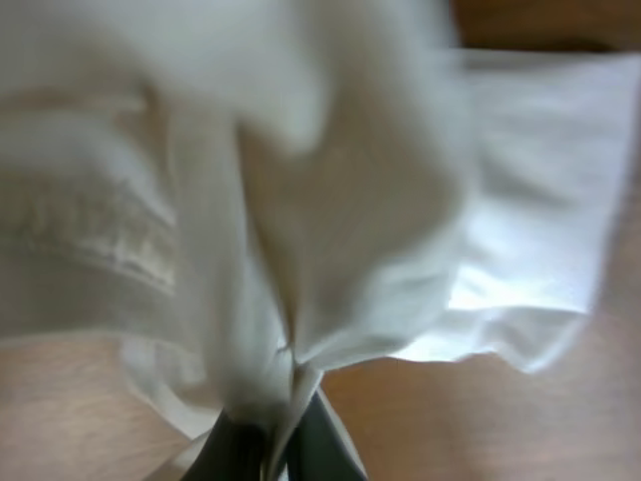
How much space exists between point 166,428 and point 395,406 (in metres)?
0.15

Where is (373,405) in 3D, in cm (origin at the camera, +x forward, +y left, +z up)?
(28.1, -3.3, -10.5)

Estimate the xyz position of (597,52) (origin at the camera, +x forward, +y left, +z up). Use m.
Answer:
(0.212, -0.128, 0.087)

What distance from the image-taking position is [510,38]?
0.21 metres

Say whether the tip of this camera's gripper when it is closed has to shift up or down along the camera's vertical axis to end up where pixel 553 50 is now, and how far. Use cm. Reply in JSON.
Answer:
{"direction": "up", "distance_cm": 12.2}

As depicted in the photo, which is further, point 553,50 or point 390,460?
point 390,460

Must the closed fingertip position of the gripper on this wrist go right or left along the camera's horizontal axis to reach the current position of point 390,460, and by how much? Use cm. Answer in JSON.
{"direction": "right", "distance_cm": 5.7}

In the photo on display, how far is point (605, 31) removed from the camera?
0.21 meters

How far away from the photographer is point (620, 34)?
21.1cm

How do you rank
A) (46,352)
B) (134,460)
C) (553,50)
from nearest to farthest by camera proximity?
(553,50) → (46,352) → (134,460)

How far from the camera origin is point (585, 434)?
1.002 feet

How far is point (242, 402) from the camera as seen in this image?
77mm

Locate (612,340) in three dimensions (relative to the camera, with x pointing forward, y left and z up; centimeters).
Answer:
(27.7, -17.5, -6.0)

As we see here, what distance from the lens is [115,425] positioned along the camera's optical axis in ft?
0.89

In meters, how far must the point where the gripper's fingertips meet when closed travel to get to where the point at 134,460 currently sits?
0.25

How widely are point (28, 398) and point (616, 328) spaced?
0.36 meters

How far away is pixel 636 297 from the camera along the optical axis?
10.49 inches

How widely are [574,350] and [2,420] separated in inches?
14.38

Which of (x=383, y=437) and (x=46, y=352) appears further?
(x=383, y=437)

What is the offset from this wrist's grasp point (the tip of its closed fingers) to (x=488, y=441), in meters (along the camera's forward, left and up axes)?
(0.206, -0.122, -0.101)

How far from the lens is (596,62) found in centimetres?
21.2

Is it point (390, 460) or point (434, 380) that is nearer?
point (434, 380)

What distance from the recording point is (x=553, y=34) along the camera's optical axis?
20.8cm

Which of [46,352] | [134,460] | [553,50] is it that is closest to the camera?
[553,50]

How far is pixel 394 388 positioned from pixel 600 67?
0.665 feet

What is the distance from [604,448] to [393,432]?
147 mm

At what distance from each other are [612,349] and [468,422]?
0.10 meters
